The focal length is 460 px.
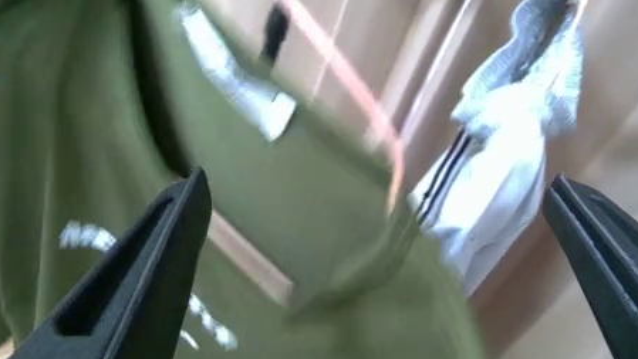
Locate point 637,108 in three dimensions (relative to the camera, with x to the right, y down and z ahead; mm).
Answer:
(394, -88, 552)

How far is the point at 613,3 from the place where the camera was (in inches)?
21.22

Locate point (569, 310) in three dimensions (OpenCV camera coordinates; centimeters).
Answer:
(38.9, 20.2, 68.1)

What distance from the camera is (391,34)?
77.3 cm

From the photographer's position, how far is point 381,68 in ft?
2.667

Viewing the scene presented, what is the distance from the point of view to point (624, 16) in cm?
53.4

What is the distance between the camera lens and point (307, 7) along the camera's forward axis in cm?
89.2

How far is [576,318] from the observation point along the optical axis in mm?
673

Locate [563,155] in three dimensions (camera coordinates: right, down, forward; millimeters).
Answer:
(346, -34, 636)

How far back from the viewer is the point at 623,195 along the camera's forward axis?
0.595 meters

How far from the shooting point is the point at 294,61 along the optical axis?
3.205ft

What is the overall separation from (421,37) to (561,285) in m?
0.447

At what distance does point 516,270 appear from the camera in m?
0.742
